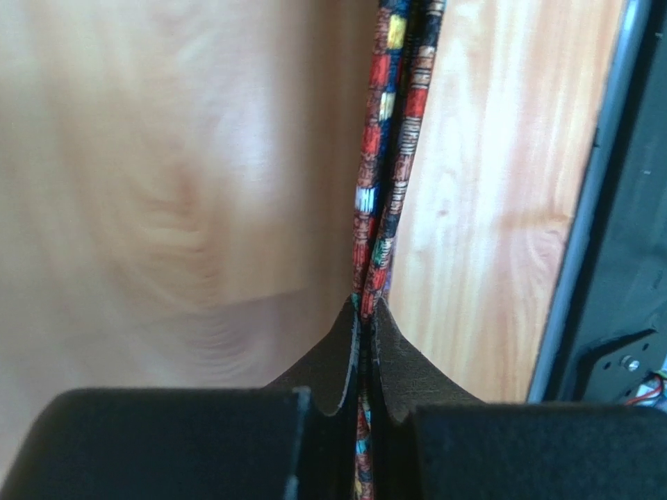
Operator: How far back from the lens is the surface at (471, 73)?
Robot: 6.0 inches
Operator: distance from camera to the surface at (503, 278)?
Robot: 8.0 inches
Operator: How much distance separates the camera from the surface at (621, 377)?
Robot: 11.5 inches
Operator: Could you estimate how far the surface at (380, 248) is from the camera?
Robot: 4.8 inches
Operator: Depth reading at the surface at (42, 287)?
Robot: 4.7 inches
